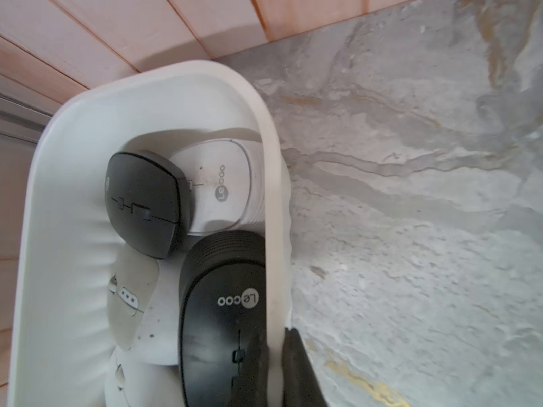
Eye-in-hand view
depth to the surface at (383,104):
13.9 centimeters
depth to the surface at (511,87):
11.8 centimeters
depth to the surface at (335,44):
15.3 centimeters
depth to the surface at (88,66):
19.5 centimeters
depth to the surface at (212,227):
13.7 centimeters
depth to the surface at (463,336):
11.6 centimeters
